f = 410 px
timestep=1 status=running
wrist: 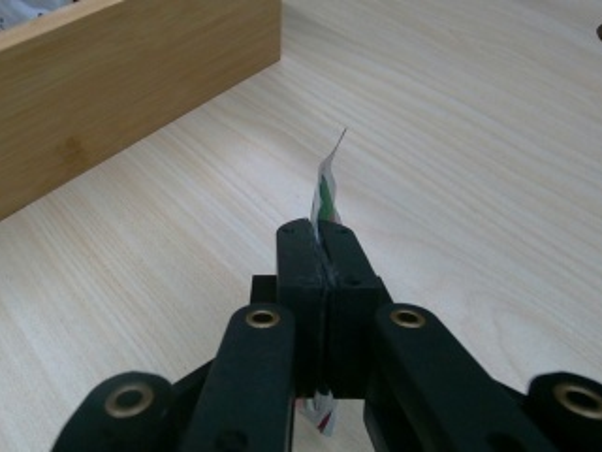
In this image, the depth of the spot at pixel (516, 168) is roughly 229 mm.
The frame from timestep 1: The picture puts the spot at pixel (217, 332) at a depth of 168 mm.
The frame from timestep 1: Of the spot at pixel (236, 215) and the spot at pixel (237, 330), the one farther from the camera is the spot at pixel (236, 215).
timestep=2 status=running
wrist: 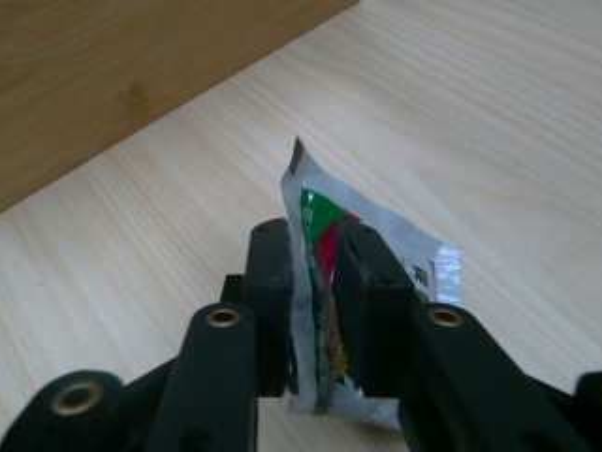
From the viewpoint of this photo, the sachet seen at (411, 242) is 142 mm away.
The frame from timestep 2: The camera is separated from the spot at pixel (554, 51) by 214 mm.
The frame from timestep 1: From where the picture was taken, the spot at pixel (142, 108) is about 214 mm away.
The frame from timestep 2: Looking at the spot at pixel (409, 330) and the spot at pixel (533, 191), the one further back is the spot at pixel (533, 191).
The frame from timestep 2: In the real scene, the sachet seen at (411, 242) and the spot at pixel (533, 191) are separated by 65 mm, point to point.
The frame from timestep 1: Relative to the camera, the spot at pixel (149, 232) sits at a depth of 193 mm.
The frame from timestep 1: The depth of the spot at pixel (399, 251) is 195 mm.
